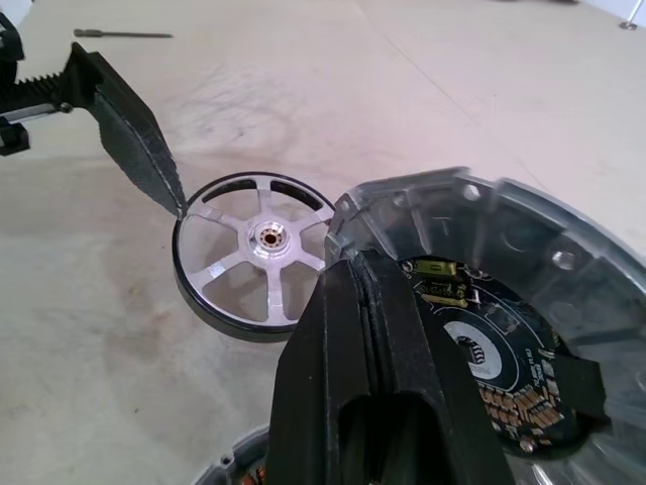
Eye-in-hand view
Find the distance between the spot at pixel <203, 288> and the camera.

About 16.4 cm from the camera.

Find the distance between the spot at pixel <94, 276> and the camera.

About 19.4 cm from the camera.

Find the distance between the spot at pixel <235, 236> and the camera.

About 18.9 cm from the camera.

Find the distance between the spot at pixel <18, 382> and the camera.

About 15.7 cm from the camera.

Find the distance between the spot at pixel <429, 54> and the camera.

About 40.1 cm from the camera.

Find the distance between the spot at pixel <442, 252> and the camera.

About 8.6 cm from the camera.

